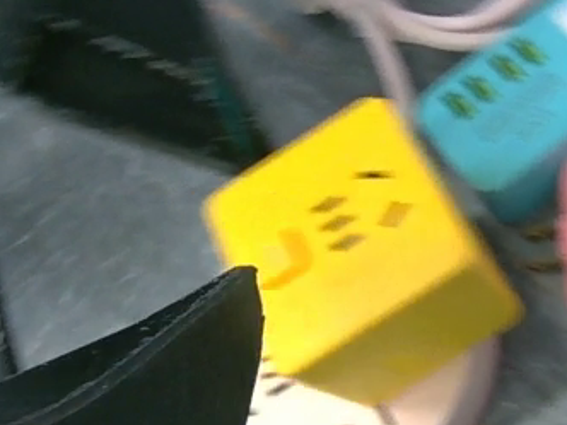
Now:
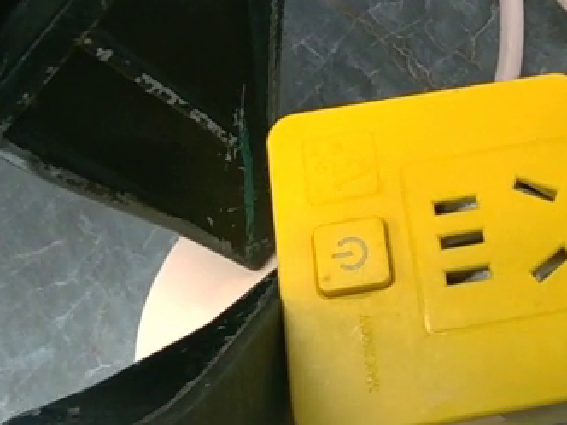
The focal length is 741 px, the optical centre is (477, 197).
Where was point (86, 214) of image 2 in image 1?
[137, 232]
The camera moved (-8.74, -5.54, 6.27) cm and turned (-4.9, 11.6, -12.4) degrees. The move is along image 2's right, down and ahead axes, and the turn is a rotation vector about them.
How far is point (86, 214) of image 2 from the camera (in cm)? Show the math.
Match in image 1: (137, 232)
Lens distortion: small
Without the rotation = (137, 232) rotated by (4.9, -11.6, 12.4) degrees = (-59, 68)
Shift in y = 68 - 214 = -146 px
Pixels from centre = 68 - 197 = -129 px
Depth = (focal length * move down - pixels from centre * move ahead) / shift = (741 * (-5.54) - (-129) * 6.27) / (-146) = (-4105.14 - (-808.83)) / (-146) = -3296.31 / (-146) = 22.6 cm
